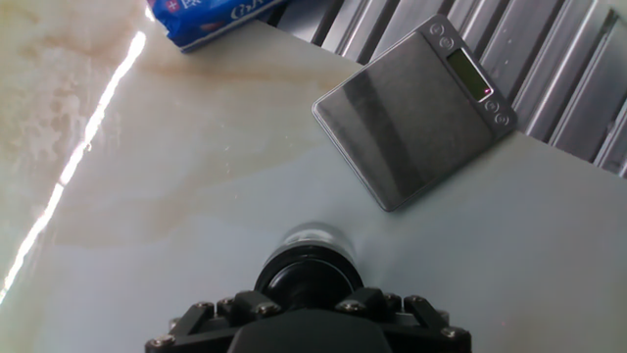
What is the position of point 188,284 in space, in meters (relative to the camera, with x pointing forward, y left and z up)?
(0.359, 0.103, -0.091)

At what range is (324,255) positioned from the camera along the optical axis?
9.71 inches

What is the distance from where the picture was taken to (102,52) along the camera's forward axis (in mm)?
360

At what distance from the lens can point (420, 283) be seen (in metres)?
0.352

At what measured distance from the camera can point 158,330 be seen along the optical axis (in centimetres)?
35.9

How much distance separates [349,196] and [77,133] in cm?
22.6

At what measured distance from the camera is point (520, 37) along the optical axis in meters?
0.352

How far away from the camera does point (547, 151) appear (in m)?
0.350

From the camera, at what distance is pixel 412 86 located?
33.8 cm

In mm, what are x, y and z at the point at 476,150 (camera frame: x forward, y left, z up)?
(339, -122, 17)

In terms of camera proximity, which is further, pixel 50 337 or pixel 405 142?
pixel 50 337

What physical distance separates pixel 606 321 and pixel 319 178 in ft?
0.825

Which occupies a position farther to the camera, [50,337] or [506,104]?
[50,337]

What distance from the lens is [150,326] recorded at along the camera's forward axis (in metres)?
0.360

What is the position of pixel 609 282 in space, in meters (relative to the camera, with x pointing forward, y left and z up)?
(0.348, -0.230, -0.086)

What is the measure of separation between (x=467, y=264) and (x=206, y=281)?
209mm

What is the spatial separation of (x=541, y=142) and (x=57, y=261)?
40.0cm

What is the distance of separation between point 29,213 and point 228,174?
166 mm

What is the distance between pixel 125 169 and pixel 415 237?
240mm

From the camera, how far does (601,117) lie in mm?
350
